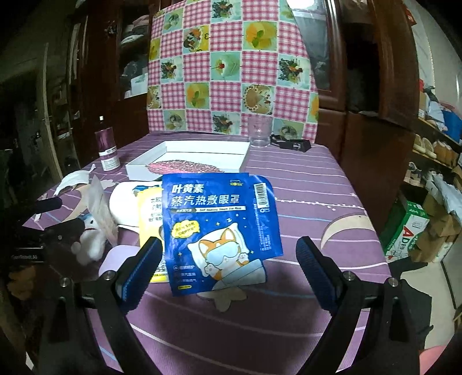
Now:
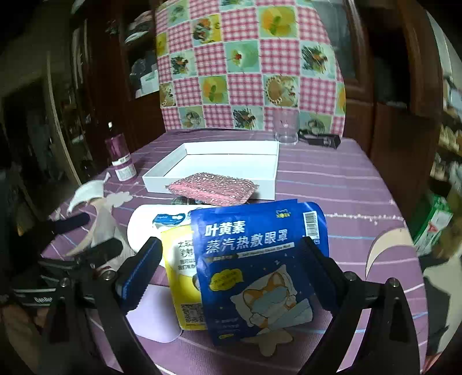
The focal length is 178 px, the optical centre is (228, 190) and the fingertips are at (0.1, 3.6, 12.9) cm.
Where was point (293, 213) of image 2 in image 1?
[246, 184]
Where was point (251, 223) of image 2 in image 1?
[209, 186]
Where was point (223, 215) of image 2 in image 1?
[187, 179]
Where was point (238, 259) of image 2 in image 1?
[196, 213]
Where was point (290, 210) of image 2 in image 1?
[242, 181]
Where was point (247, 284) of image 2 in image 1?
[203, 235]
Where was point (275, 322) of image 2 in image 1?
[228, 275]
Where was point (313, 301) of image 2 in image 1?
[267, 264]
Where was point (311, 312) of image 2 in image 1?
[264, 273]
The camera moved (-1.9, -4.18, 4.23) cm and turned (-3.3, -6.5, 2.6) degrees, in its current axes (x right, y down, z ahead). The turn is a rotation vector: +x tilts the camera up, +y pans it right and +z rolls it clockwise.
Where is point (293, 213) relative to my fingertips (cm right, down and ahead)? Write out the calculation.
Match in image 1: (246, 184)
Lens distortion: small
With the camera's turn undone = (246, 184) rotated by (3.3, 6.5, -2.6) degrees = (266, 172)
Shift in y = 172 − 213 = -41 px
Pixels from centre = 172 − 190 = -18 px
Depth = (focal length × move down − pixels from centre × move ahead) / shift = (178 × (-4.18) − (-18) × 4.23) / (-41) = (-744.04 − (-76.14)) / (-41) = -667.9 / (-41) = 16.3 cm
Right of the camera ≈ 6.3 cm
Down from the camera ≈ 2.3 cm
Offset = (right, down, depth) − fingertips = (6.3, 2.3, 16.3) − (0.1, 3.6, 12.9) = (6.2, -1.3, 3.4) cm
Would closing now pinch that exact spot? no
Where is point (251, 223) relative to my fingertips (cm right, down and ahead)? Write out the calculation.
Match in image 1: (209, 186)
Lens distortion: small
With the camera's turn undone = (209, 186) rotated by (3.3, 6.5, -2.6) degrees = (229, 176)
Shift in y = 176 − 223 = -47 px
Pixels from centre = 176 − 190 = -14 px
Depth = (focal length × move down − pixels from centre × move ahead) / shift = (178 × (-4.18) − (-14) × 4.23) / (-47) = (-744.04 − (-59.22)) / (-47) = -684.82 / (-47) = 14.6 cm
Right of the camera = (x − centre x) × depth / focal length = (251 − 228) × 14.6 / 178 = 1.9 cm
Down from the camera = (y − centre y) × depth / focal length = (223 − 190) × 14.6 / 178 = 2.7 cm
Offset = (right, down, depth) − fingertips = (1.9, 2.7, 14.6) − (0.1, 3.6, 12.9) = (1.8, -0.9, 1.7) cm
Would closing now pinch that exact spot? no
